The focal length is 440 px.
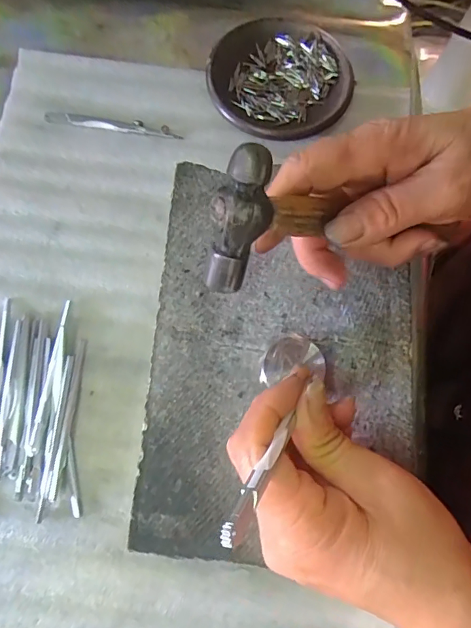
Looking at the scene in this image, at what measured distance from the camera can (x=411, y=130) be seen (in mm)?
197

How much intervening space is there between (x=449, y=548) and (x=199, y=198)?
222 millimetres

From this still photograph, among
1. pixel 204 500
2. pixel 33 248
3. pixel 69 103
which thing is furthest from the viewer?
pixel 69 103

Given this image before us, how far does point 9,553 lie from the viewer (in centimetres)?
27.4

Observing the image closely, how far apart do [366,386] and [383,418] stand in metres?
0.019

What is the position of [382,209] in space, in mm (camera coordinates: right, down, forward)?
(67, -47, 201)

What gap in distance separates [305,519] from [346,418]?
0.222 ft

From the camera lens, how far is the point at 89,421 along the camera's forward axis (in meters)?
0.296

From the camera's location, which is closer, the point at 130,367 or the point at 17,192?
the point at 130,367

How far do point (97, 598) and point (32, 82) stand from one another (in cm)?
37.8

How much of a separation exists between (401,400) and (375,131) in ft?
0.475

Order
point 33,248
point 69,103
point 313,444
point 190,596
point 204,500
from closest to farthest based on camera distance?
point 313,444 < point 204,500 < point 190,596 < point 33,248 < point 69,103

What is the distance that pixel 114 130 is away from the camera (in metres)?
0.353

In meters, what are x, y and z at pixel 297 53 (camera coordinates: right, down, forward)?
(0.052, -0.216, 0.368)

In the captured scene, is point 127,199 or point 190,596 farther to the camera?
point 127,199

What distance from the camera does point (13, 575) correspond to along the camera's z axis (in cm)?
27.2

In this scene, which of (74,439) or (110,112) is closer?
(74,439)

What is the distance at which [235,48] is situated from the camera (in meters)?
0.365

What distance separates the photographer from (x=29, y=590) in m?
0.271

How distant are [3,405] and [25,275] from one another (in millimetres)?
92

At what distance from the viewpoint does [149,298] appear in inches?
12.48

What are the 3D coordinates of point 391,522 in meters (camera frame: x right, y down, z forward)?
(0.059, 0.079, 0.168)

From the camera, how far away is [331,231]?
7.99 inches
